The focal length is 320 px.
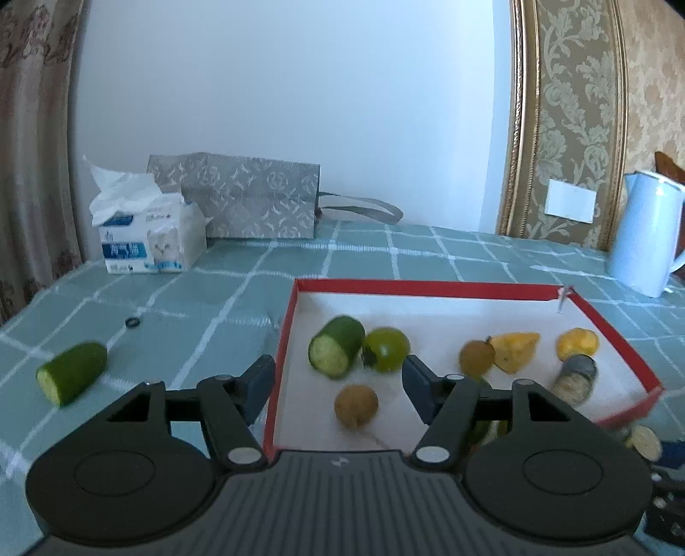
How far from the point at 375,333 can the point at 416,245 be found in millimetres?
316

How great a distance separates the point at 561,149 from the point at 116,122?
1.200m

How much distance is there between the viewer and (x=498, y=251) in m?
0.522

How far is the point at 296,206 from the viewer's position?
0.481 metres

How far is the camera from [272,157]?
28.56 inches

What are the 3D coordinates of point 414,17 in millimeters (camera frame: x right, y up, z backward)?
(181, 650, -557)

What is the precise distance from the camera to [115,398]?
0.183 metres

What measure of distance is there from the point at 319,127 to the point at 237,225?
0.379 m

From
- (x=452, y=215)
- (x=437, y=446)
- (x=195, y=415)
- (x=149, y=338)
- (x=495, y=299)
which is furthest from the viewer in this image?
(x=452, y=215)

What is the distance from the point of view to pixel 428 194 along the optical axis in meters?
0.752

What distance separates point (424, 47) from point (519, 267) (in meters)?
0.567

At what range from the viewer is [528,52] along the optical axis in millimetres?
492

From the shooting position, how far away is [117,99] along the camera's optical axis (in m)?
0.639

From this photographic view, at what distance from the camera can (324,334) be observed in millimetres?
224

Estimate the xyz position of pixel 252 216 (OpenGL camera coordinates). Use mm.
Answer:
(-134, 106, -470)

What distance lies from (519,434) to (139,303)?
353 millimetres

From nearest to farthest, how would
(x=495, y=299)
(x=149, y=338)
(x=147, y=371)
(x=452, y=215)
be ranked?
(x=147, y=371)
(x=149, y=338)
(x=495, y=299)
(x=452, y=215)

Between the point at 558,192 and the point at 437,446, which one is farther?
the point at 558,192

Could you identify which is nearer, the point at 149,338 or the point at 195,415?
the point at 195,415

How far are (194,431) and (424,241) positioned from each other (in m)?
0.462

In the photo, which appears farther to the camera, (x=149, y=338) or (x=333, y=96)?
(x=333, y=96)

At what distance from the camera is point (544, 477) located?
0.045 m

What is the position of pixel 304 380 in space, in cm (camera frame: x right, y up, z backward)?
(-2.5, -6.8, -22.2)
